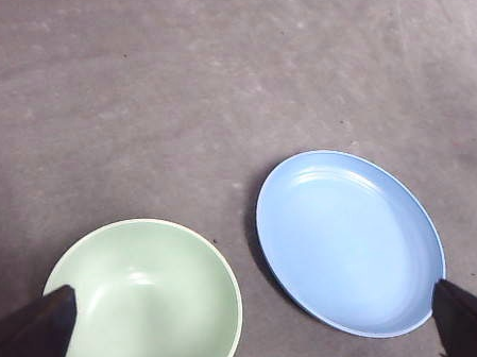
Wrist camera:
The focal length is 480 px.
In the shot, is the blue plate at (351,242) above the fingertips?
Yep
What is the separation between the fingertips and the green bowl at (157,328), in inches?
Roughly 11.0 inches
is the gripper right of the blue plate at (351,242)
Nope
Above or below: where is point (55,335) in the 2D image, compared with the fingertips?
Below
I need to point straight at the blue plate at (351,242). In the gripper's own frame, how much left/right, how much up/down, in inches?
3.7 inches right and 6.2 inches down
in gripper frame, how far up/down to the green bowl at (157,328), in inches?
6.7 inches down
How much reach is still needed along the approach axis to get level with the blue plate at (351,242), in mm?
Roughly 327 millimetres
